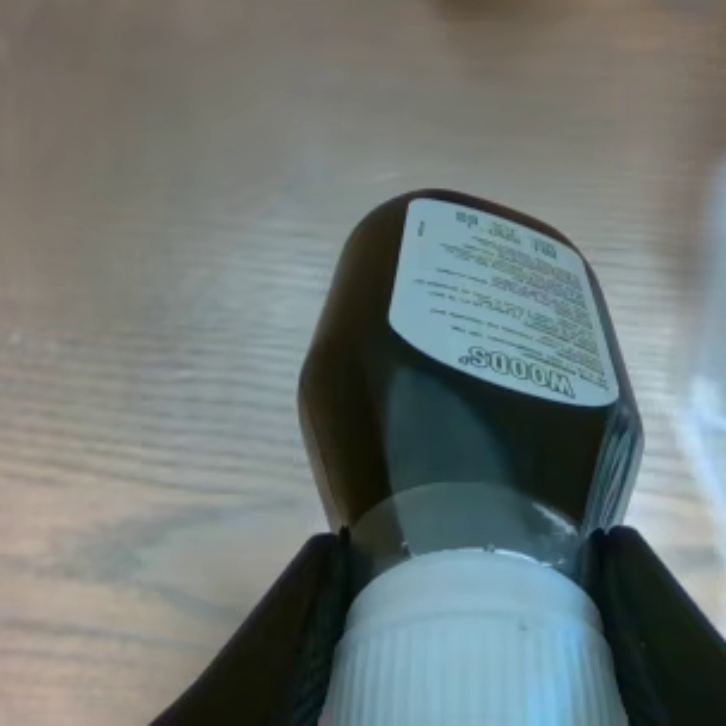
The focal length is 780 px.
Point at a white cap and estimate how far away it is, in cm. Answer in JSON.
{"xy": [476, 645], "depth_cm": 7.2}
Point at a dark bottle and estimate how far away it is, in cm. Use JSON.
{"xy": [464, 390], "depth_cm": 9.9}
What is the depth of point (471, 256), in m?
0.125
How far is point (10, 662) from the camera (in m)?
0.326
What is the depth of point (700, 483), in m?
0.293
